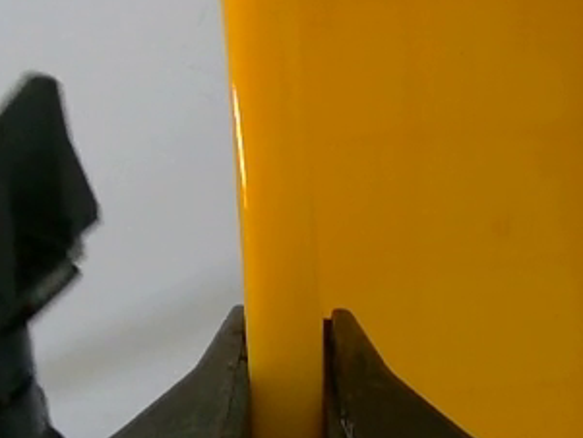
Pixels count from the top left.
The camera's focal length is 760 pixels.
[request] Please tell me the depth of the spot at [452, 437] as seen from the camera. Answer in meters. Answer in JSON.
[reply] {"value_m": 0.085}
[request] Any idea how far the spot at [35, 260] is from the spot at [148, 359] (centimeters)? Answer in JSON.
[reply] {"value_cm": 44.0}
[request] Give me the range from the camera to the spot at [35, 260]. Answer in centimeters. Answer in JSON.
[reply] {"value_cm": 30.1}
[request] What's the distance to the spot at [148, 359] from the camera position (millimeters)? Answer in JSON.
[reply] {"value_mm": 723}
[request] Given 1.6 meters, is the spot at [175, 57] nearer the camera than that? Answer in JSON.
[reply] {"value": true}
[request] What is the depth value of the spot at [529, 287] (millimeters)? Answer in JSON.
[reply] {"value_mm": 210}
